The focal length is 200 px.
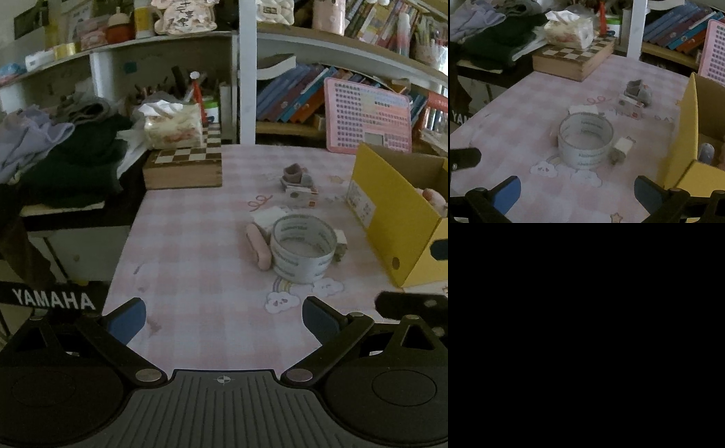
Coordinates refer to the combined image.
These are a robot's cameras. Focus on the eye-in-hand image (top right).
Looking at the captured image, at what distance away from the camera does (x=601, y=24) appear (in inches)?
25.41

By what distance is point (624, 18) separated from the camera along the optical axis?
2.149 feet

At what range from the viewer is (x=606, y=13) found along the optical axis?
706mm

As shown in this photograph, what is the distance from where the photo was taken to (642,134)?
0.365 metres

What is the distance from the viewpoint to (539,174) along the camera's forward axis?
282mm

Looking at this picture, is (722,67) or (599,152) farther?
(722,67)

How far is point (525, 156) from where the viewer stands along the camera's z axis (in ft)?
1.005

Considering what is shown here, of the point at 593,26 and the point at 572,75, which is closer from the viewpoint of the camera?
the point at 572,75

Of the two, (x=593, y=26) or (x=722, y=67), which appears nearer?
(x=722, y=67)

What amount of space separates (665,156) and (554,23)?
43.9 cm

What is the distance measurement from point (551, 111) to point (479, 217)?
0.344m

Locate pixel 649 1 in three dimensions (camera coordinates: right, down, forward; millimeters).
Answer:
(195, -346, 551)

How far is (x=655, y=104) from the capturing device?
44.6 centimetres

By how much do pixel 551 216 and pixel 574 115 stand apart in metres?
0.166

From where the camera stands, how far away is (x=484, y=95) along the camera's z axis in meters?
1.170

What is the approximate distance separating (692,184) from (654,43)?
1.935 feet

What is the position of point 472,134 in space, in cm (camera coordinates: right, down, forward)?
(-21.2, 3.9, 33.4)
